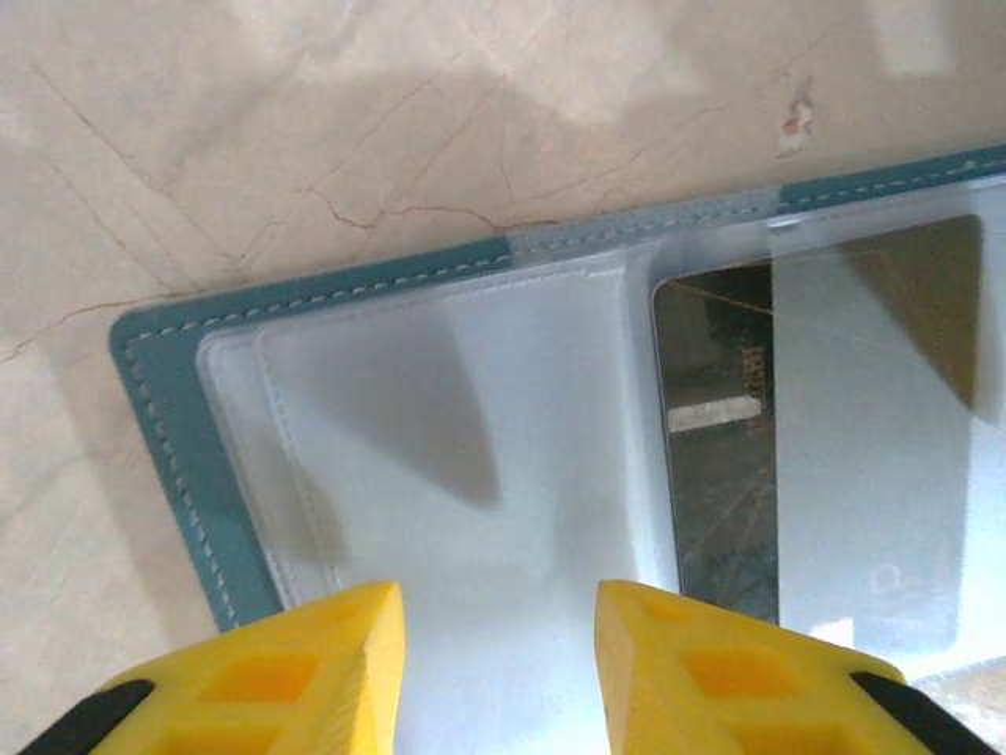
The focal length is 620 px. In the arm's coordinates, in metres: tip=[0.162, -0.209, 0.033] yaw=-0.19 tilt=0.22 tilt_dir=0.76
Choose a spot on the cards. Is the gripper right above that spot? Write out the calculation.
Cards: at (873, 441)
Where the gripper would land: (485, 547)
Gap right in the picture ~ 0.070 m
Gap up in the picture ~ 0.018 m
Picture right, in the arm's axes = (cos(yaw), sin(yaw)) = (cos(-0.19), sin(-0.19)) = (0.982, -0.189)
Picture up, in the arm's axes = (-sin(yaw), cos(yaw)) = (0.189, 0.982)
Move = gap right * picture right + gap up * picture up = 0.070 * (0.982, -0.189) + 0.018 * (0.189, 0.982) = (0.072, 0.004) m
Target = tip + move = (0.162, -0.209) + (0.072, 0.004) = (0.234, -0.205) m
Distance to move = sqrt(0.072**2 + 0.004**2) = 0.072 m
Lined up (within 0.02 m)? 0.072 >= 0.02, so no
